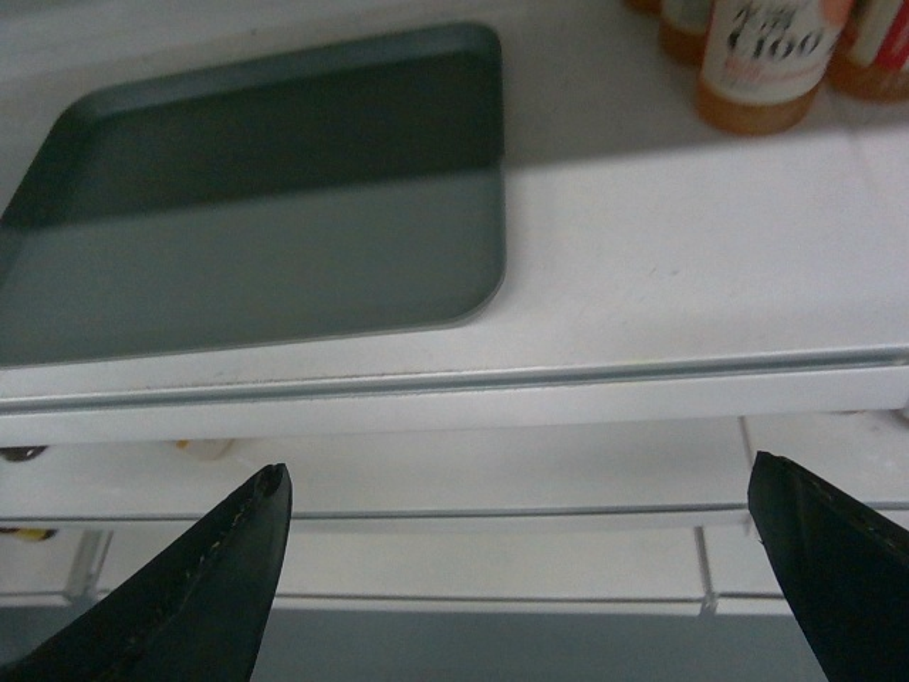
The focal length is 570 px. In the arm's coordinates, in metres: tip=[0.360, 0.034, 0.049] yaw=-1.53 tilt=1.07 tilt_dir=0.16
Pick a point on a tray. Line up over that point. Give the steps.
Tray: at (271, 213)
Going straight down, the gripper lands at: (557, 593)
Gap right in the image ~ -0.158 m
Gap up in the image ~ 0.217 m
Image right, in the arm's axes = (cos(yaw), sin(yaw)) = (cos(-1.53), sin(-1.53)) = (0.041, -0.999)
Image up, in the arm's axes = (-sin(yaw), cos(yaw)) = (0.999, 0.041)
Move = gap right * image right + gap up * image up = -0.158 * (0.041, -0.999) + 0.217 * (0.999, 0.041) = (0.210, 0.167) m
Target = tip + move = (0.360, 0.034) + (0.210, 0.167) = (0.570, 0.201) m
Distance to move = sqrt(0.210**2 + 0.167**2) = 0.268 m
Lined up already (within 0.02 m)? 0.268 >= 0.02, so no
